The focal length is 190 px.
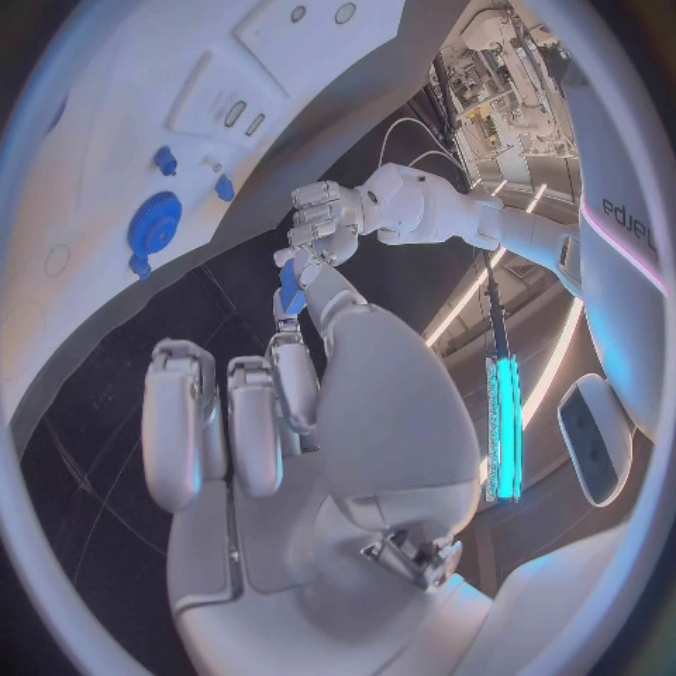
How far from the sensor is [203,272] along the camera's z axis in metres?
0.812

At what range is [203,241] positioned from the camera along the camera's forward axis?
270 millimetres

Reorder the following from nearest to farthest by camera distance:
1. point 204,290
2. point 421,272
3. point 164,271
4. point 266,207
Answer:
point 164,271 < point 266,207 < point 204,290 < point 421,272

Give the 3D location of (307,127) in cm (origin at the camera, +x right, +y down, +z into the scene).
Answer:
(-3.8, -26.7, 23.0)

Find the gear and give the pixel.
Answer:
[152, 223]

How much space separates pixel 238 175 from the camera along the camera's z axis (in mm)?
208

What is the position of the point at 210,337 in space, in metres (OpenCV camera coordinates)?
(-0.553, -0.002, 0.767)

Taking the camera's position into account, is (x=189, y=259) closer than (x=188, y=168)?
No

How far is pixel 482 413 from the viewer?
225.5 cm

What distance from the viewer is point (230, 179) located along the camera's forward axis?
0.198 meters

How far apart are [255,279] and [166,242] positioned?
845 millimetres

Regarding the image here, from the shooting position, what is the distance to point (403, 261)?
43.02 inches

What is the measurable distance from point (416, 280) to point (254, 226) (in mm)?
1044

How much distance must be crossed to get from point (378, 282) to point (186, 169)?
3.535ft

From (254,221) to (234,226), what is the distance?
0.104m

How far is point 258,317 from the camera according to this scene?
1.017 m

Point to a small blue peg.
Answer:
[289,289]

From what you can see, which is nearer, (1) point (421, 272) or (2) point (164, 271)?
(2) point (164, 271)

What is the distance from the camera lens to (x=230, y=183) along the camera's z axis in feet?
0.610
